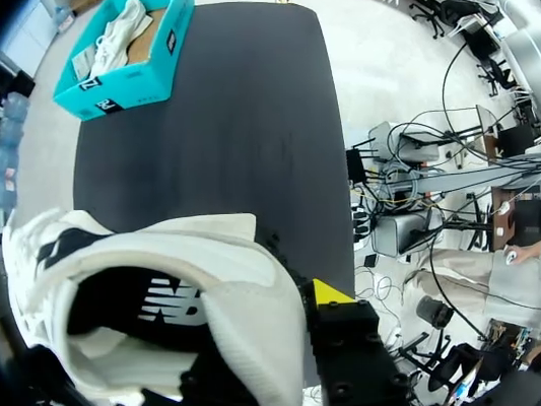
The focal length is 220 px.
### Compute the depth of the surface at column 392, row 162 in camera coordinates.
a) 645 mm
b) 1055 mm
b

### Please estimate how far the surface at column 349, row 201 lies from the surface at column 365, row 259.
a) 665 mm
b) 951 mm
b

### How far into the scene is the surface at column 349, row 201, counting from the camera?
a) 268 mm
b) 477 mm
b

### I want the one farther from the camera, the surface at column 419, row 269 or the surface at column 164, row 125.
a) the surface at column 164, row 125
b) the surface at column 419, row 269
b

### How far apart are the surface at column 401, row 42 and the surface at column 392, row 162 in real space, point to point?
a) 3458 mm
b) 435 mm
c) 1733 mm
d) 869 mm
c

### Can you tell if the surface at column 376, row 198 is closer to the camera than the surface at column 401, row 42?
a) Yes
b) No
a

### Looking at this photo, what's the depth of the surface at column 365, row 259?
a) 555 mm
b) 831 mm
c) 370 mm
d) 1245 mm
d

